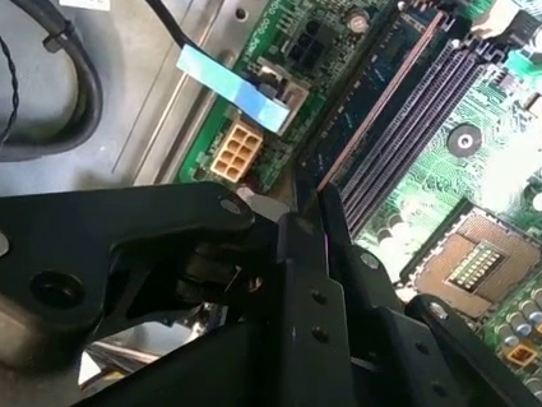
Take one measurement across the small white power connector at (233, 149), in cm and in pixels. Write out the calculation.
True size ≈ 1.1 cm
Edge pixels: (222, 143), (253, 160)
Size in pixels = √((253 − 222)² + (160 − 143)²) = 35 px
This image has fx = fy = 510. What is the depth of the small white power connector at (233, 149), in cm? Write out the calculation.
Distance = focal length × true size / size in pixels = 510 × 1.1 / 35 = 16.0 cm
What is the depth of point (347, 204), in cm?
17.9
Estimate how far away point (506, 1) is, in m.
0.136
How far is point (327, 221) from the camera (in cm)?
13.8
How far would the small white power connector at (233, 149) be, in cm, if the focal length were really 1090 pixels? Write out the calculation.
Distance = focal length × true size / size in pixels = 1090 × 1.1 / 35 = 34.3 cm
